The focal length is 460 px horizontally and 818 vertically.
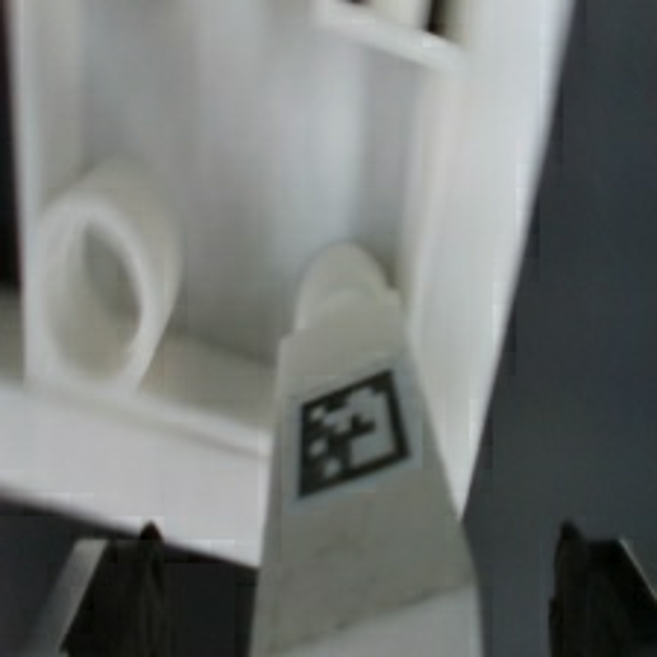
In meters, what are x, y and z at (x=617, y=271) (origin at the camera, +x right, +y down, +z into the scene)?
(0.092, -0.010, 0.151)

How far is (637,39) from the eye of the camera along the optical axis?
0.137 metres

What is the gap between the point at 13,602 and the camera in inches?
6.98

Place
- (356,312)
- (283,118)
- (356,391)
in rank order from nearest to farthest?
1. (356,391)
2. (356,312)
3. (283,118)

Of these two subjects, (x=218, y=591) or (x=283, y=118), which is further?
(x=218, y=591)

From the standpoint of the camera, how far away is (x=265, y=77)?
136 millimetres

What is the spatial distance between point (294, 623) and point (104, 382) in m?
0.086

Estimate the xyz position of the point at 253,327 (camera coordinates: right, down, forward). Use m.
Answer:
(-0.026, 0.001, 0.152)

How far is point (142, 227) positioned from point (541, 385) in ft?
0.428

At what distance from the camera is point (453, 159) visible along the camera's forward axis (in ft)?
0.390

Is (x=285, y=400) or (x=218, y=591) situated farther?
(x=218, y=591)

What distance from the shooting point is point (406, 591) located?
0.065m

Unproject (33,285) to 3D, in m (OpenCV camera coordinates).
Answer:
(-0.078, -0.006, 0.122)

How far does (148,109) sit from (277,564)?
9.7 centimetres

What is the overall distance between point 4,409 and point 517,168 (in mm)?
142

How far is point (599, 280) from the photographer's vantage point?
15.2 centimetres

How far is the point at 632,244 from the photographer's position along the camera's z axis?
149 millimetres

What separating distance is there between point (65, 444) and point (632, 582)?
13.5cm

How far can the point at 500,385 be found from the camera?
160 mm

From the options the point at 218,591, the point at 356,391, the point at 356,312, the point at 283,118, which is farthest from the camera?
the point at 218,591

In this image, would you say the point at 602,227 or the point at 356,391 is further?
the point at 602,227

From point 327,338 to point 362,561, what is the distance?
0.154 ft

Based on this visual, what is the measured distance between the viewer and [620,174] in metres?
0.145
